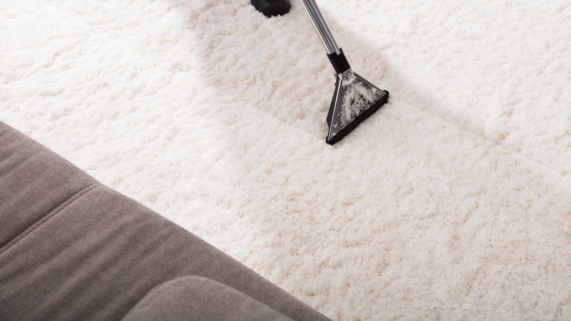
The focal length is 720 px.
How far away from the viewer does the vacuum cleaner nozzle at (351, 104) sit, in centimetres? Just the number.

212.1

